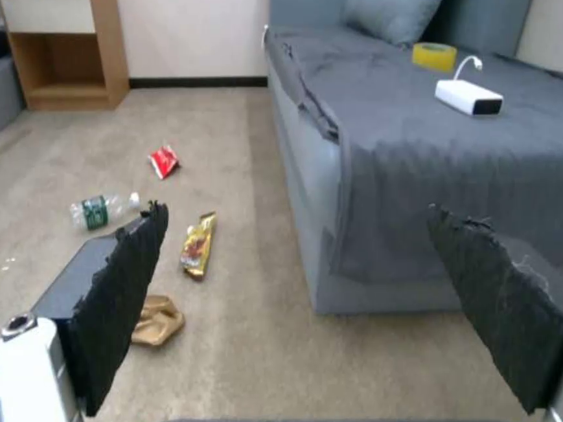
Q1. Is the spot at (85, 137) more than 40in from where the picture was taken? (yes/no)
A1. Yes

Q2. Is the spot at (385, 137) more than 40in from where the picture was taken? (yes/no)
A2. No

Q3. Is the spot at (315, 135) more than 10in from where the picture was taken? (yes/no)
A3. Yes

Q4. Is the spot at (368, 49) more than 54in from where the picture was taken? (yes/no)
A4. No

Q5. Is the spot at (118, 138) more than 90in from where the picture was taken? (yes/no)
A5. No

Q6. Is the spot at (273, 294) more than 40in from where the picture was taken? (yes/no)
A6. No

